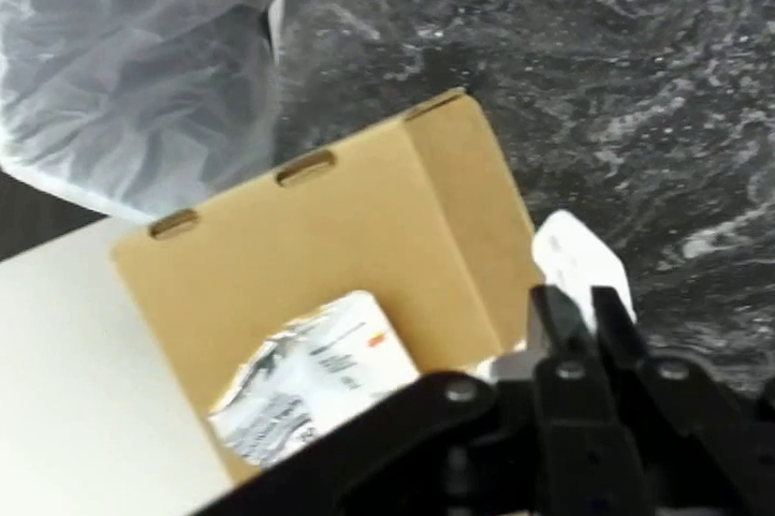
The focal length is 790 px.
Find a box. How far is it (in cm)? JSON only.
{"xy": [385, 217], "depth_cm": 37.0}
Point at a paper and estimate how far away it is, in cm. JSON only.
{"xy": [324, 370], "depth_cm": 39.0}
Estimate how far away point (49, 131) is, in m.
0.819
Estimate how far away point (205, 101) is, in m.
0.897
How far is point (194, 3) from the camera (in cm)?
93.9
